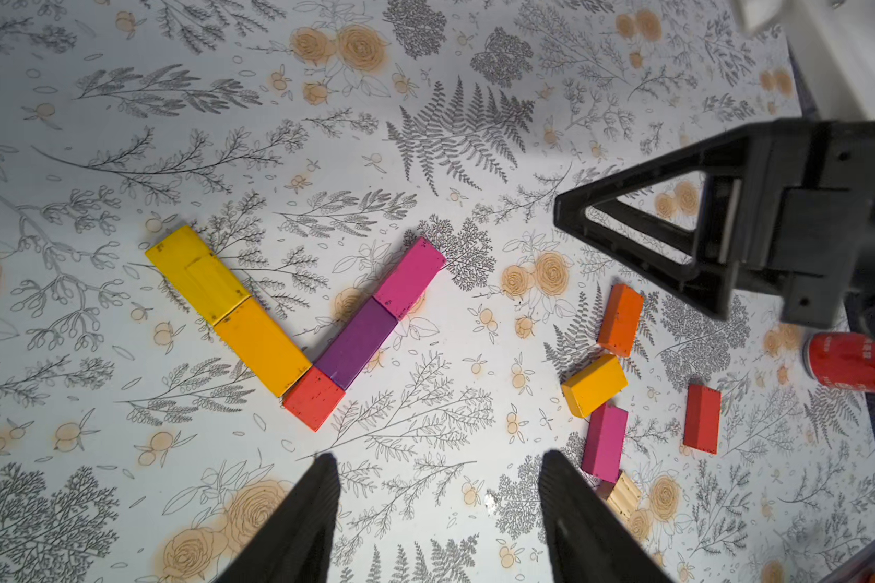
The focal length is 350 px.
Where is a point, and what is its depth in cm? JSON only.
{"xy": [314, 399], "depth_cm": 24.0}
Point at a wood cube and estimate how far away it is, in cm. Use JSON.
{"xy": [624, 496], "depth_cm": 31.6}
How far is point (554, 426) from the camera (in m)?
0.317
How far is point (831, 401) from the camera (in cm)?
46.2
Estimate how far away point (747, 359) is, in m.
0.417
